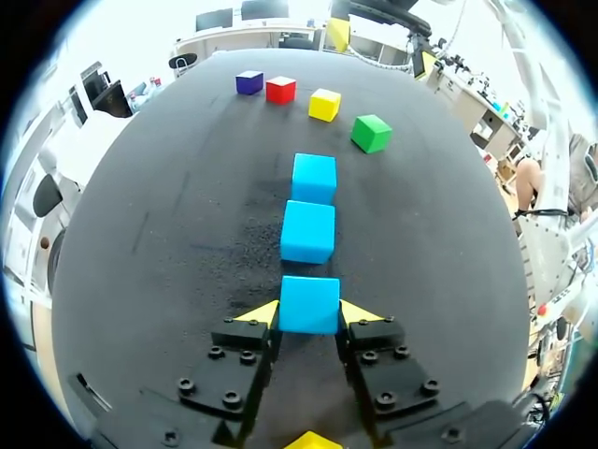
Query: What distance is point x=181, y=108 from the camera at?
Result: about 0.218 m
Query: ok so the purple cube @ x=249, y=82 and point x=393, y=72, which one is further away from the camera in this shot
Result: point x=393, y=72
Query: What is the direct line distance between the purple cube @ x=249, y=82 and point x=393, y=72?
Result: about 0.466 m
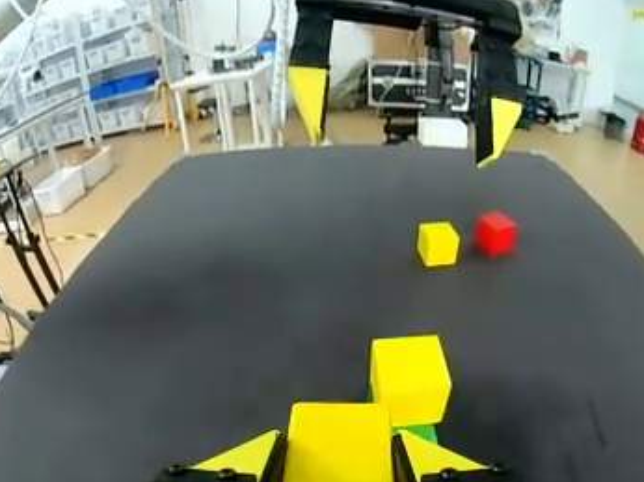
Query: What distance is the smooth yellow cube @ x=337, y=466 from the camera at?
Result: about 0.086 m
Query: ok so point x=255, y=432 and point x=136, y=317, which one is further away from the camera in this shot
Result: point x=136, y=317
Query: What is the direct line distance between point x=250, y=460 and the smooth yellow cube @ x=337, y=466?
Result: about 0.022 m
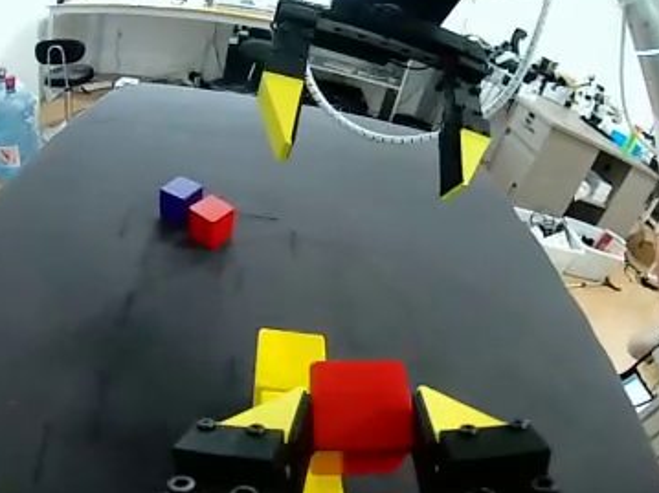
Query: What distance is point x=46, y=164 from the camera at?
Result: about 0.368 m
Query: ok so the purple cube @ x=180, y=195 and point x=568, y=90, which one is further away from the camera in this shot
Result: point x=568, y=90
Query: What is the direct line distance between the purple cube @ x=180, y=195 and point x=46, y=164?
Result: about 0.218 m
